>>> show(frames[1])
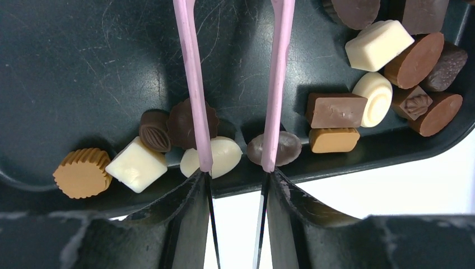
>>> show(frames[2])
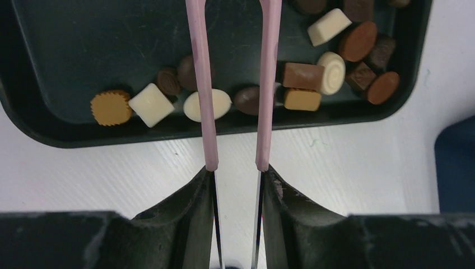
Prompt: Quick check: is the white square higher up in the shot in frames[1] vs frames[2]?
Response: no

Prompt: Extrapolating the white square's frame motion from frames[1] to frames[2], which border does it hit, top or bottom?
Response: top

